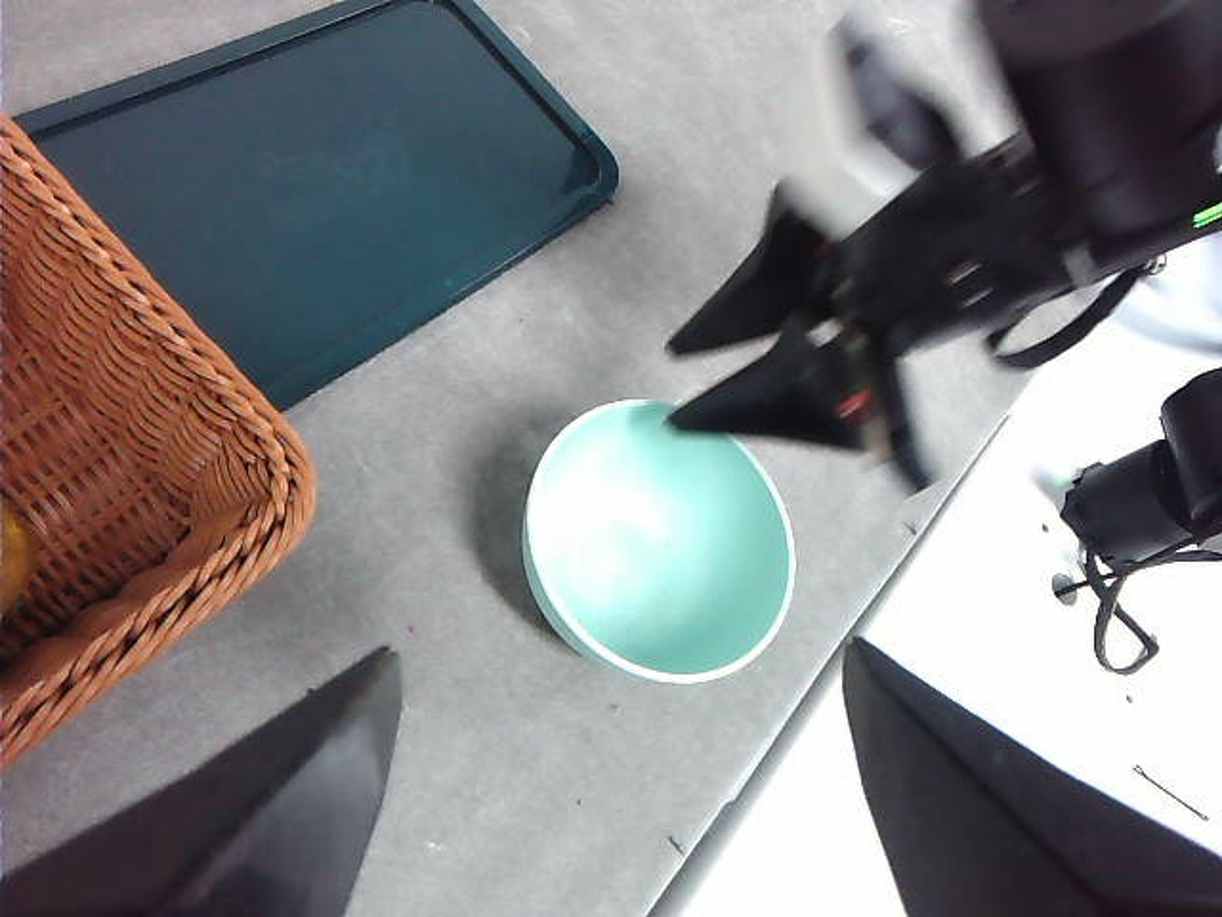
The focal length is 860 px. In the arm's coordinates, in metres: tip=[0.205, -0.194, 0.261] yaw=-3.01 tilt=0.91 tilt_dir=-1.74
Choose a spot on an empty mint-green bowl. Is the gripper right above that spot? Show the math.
Empty mint-green bowl: pixel (659, 539)
Going straight down, the gripper lands at: (404, 836)
Gap right in the picture ≈ 0.103 m
Gap up in the picture ≈ 0.131 m
Picture right, in the arm's axes = (cos(yaw), sin(yaw)) = (cos(-3.01), sin(-3.01)) = (-0.991, -0.131)
Picture up, in the arm's axes = (-sin(yaw), cos(yaw)) = (0.131, -0.991)
Move = gap right * picture right + gap up * picture up = 0.103 * (-0.991, -0.131) + 0.131 * (0.131, -0.991) = (-0.085, -0.143) m
Target = tip + move = (0.205, -0.194) + (-0.085, -0.143) = (0.120, -0.337) m
Length of the move = sqrt((-0.085)^2 + (-0.143)^2) = 0.166 m
Lined up (within 0.02 m)? 0.166 >= 0.02, so no
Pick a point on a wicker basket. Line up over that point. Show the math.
Wicker basket: pixel (115, 480)
Going straight down, the gripper lands at: (404, 836)
Gap right in the picture ≈ -0.120 m
Gap up in the picture ≈ 0.115 m
Picture right, in the arm's axes = (cos(yaw), sin(yaw)) = (cos(-3.01), sin(-3.01)) = (-0.991, -0.131)
Picture up, in the arm's axes = (-sin(yaw), cos(yaw)) = (0.131, -0.991)
Move = gap right * picture right + gap up * picture up = -0.120 * (-0.991, -0.131) + 0.115 * (0.131, -0.991) = (0.134, -0.098) m
Target = tip + move = (0.205, -0.194) + (0.134, -0.098) = (0.339, -0.292) m
Length of the move = sqrt(0.134^2 + (-0.098)^2) = 0.166 m
Already lined up (within 0.02 m)? 0.166 >= 0.02, so no
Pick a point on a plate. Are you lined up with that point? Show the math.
Plate: pixel (327, 190)
Going straight down, the gripper lands at: (404, 836)
Gap right in the picture ≈ -0.070 m
Gap up in the picture ≈ 0.276 m
Picture right, in the arm's axes = (cos(yaw), sin(yaw)) = (cos(-3.01), sin(-3.01)) = (-0.991, -0.131)
Picture up, in the arm's axes = (-sin(yaw), cos(yaw)) = (0.131, -0.991)
Move = gap right * picture right + gap up * picture up = -0.070 * (-0.991, -0.131) + 0.276 * (0.131, -0.991) = (0.106, -0.264) m
Target = tip + move = (0.205, -0.194) + (0.106, -0.264) = (0.311, -0.458) m
Length of the move = sqrt(0.106^2 + (-0.264)^2) = 0.284 m
Lined up (within 0.02 m)? 0.284 >= 0.02, so no
